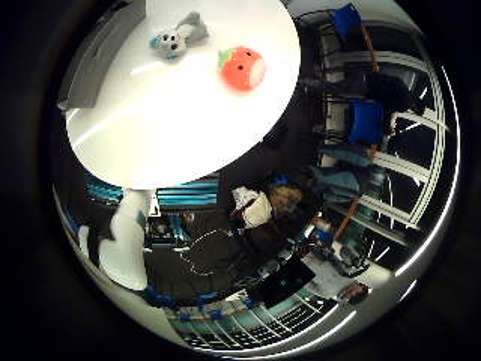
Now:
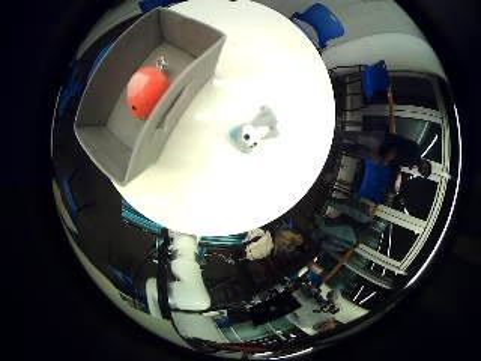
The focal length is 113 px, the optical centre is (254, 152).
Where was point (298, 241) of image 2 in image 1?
[296, 197]
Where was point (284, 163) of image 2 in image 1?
hidden
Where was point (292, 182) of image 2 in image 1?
[252, 98]
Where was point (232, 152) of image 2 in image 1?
[158, 66]
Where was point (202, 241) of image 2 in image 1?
[162, 203]
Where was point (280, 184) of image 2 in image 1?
[233, 99]
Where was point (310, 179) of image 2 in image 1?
[280, 97]
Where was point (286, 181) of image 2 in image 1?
[242, 95]
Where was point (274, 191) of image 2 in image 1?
[227, 109]
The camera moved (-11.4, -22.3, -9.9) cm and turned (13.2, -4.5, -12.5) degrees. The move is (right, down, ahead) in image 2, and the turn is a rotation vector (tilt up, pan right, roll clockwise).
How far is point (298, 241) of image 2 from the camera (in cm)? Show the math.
Match in image 1: (296, 197)
Lens distortion: too large to triangulate
Depth by eye ~ 98.4 cm
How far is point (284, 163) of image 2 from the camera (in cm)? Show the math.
Match in image 1: hidden, so can't triangulate
Depth by eye ~ 44.4 cm
